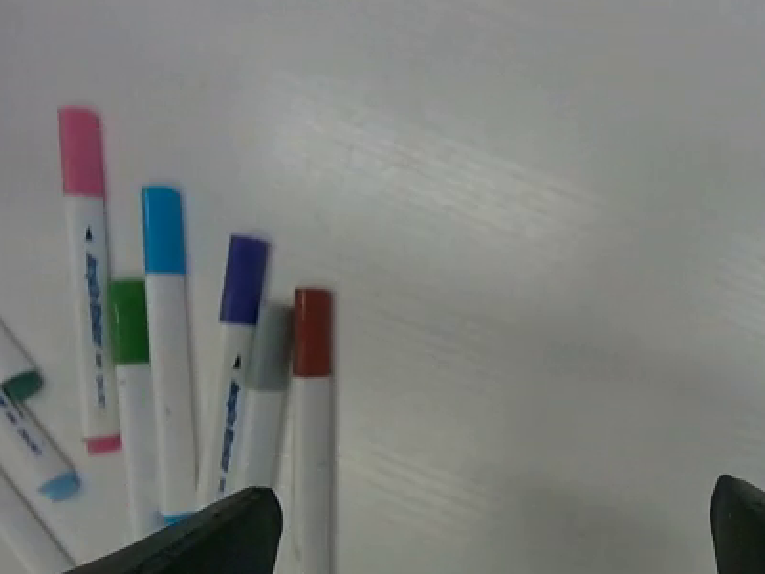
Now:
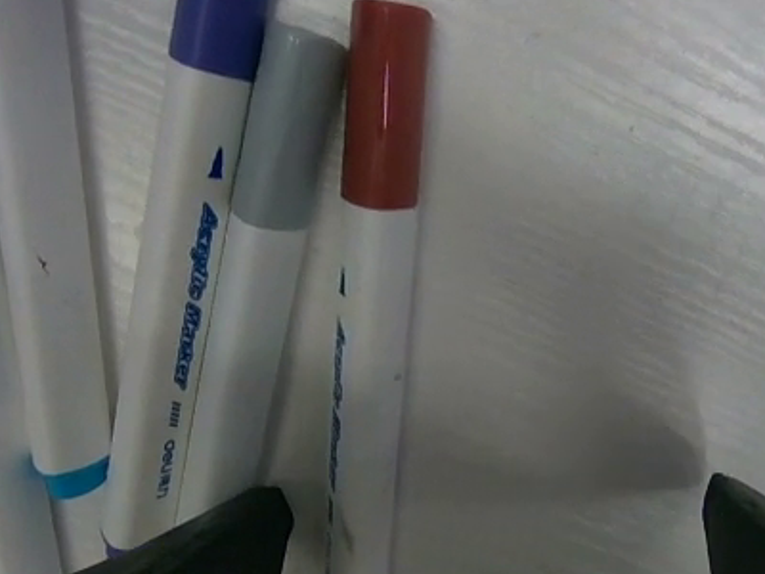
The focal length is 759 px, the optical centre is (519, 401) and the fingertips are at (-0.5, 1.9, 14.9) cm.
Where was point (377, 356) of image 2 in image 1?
[308, 451]
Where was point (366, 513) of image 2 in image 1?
[309, 538]
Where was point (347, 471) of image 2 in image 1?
[295, 513]
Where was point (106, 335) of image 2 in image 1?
[194, 445]
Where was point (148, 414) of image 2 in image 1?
[209, 483]
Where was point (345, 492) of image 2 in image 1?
[294, 524]
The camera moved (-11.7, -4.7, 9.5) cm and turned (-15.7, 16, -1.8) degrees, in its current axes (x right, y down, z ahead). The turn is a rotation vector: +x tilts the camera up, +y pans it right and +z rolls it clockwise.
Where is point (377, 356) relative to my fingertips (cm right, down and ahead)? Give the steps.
Match in image 1: (308, 451)
Lens distortion: small
With the camera's turn undone = (308, 451) rotated by (15.7, -16, 1.8) degrees = (46, 220)
Disparity in x = 46 - 377 = -331 px
Pixels from centre = 46 - 519 = -473 px
Depth = (focal length · move right - pixels from centre · move ahead) / disparity = (759 · (-11.7) - (-473) · 9.5) / (-331) = (-8880.3 - (-4493.5)) / (-331) = -4386.8 / (-331) = 13.3 cm
Right of the camera = (x - centre x) · depth / focal length = (377 - 519) · 13.3 / 759 = -2.5 cm
Down from the camera = (y - centre y) · depth / focal length = (356 - 401) · 13.3 / 759 = -0.8 cm
Offset = (right, down, depth) - fingertips = (-2.5, -0.8, 13.3) - (-0.5, 1.9, 14.9) = (-2.0, -2.7, -1.6) cm
Would the fingertips close on that exact spot? no
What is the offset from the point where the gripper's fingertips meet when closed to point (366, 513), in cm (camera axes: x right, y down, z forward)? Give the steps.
Match in image 1: (309, 538)
Lens distortion: small
With the camera's turn undone = (309, 538) rotated by (15.7, -16, 1.8) degrees = (56, 320)
Disparity in x = 56 - 366 = -310 px
Pixels from centre = 56 - 519 = -463 px
Depth = (focal length · move right - pixels from centre · move ahead) / disparity = (759 · (-11.7) - (-463) · 9.5) / (-310) = (-8880.3 - (-4398.5)) / (-310) = -4481.8 / (-310) = 14.5 cm
Right of the camera = (x - centre x) · depth / focal length = (366 - 519) · 14.5 / 759 = -2.9 cm
Down from the camera = (y - centre y) · depth / focal length = (513 - 401) · 14.5 / 759 = 2.1 cm
Offset = (right, down, depth) - fingertips = (-2.9, 2.1, 14.5) - (-0.5, 1.9, 14.9) = (-2.4, 0.2, -0.4) cm
Would the fingertips close on that exact spot? maybe
